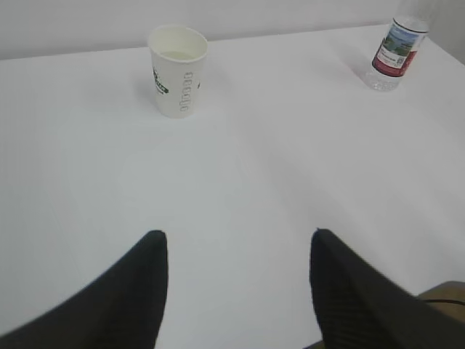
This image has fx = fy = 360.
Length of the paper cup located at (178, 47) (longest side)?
approx. 13.5 centimetres
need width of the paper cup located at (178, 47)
approx. 6.9 centimetres
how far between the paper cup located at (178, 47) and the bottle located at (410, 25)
approx. 38.6 centimetres
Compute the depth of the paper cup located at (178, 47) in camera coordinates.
approx. 54.5 centimetres
